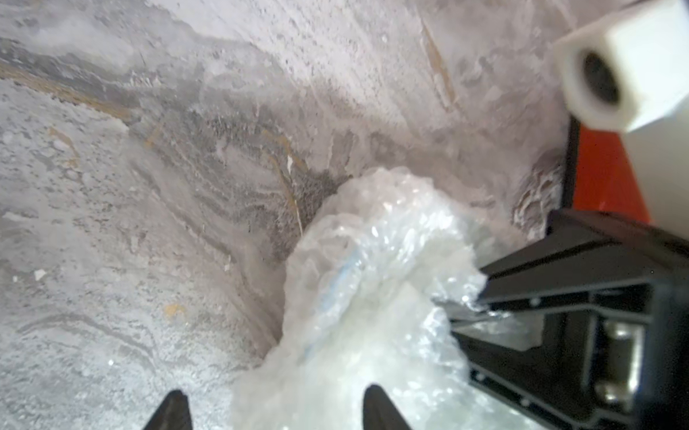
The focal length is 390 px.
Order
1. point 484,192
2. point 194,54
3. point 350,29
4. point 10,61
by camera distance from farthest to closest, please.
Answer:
point 484,192 → point 350,29 → point 194,54 → point 10,61

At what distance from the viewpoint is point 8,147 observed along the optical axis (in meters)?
0.119

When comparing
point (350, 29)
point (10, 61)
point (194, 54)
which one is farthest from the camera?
point (350, 29)

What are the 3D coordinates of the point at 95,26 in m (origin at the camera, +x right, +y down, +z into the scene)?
(-0.097, -0.069, 0.133)

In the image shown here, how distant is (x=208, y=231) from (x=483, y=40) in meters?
0.203

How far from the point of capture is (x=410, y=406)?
149 millimetres

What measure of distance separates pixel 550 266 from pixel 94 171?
16.8 centimetres

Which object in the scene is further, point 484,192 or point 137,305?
point 484,192

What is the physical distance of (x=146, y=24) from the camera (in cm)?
14.3

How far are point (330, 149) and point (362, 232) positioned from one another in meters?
0.065

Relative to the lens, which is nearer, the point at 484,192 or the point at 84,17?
the point at 84,17

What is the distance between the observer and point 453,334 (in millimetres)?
152

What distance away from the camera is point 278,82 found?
0.177 meters

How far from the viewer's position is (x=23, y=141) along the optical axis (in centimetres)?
12.1

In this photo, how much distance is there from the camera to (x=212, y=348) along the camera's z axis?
162 millimetres

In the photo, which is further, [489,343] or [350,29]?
[350,29]

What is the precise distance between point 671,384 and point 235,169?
0.161 m

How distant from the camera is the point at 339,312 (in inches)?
5.45

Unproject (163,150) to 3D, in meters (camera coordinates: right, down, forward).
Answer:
(-0.075, -0.025, 0.148)

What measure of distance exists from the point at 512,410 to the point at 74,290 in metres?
0.171

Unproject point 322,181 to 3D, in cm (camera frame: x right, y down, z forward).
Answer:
(-1.2, -1.6, 19.0)

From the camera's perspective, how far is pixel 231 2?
16.3 centimetres

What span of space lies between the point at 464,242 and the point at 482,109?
0.123 metres
